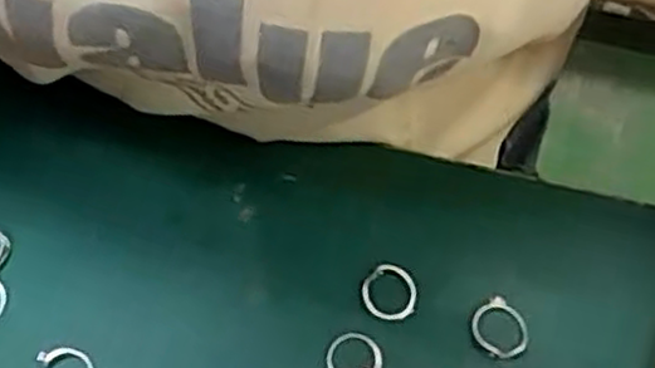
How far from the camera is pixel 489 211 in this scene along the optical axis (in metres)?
0.379

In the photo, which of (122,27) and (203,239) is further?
(203,239)

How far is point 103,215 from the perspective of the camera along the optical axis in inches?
15.11

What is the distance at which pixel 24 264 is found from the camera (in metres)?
0.373

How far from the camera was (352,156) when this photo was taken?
1.278ft

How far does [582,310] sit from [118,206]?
19.7 cm

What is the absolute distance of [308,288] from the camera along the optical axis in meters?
0.367

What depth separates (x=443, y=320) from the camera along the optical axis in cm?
35.9

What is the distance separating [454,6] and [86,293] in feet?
0.652

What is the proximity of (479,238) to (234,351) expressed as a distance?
0.110m

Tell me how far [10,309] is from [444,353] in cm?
17.7

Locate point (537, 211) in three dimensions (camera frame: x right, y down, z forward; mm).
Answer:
(88, 11, 378)

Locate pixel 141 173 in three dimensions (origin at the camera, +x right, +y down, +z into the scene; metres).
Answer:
(-0.082, -0.004, 0.391)

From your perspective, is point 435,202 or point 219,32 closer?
point 219,32

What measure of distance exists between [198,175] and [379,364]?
4.47 inches

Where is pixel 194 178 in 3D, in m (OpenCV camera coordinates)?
(-0.058, -0.002, 0.389)

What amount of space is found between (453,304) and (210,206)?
11.0cm

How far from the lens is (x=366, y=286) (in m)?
0.364

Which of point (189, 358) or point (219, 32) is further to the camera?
point (189, 358)

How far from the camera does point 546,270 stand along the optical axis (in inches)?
14.44

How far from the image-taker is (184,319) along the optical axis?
0.364m
